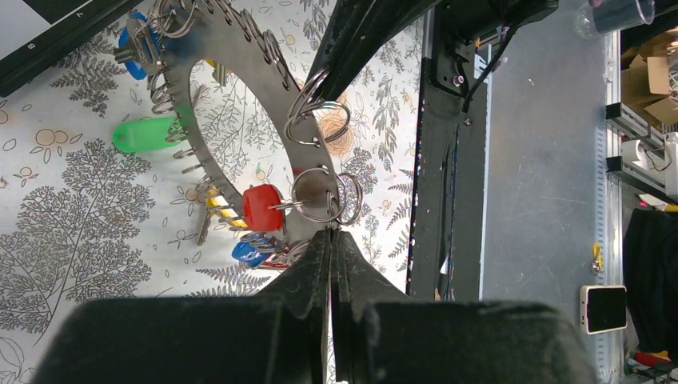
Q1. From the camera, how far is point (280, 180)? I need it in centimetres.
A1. It's roughly 30.7 cm from the lens.

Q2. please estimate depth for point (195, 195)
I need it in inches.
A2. Close to 10.6 in.

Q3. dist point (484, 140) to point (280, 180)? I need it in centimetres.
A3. Looks like 30.1 cm.

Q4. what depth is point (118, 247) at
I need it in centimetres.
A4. Depth: 23.8 cm.

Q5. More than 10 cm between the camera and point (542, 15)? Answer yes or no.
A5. Yes

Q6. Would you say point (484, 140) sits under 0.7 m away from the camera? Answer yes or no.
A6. Yes

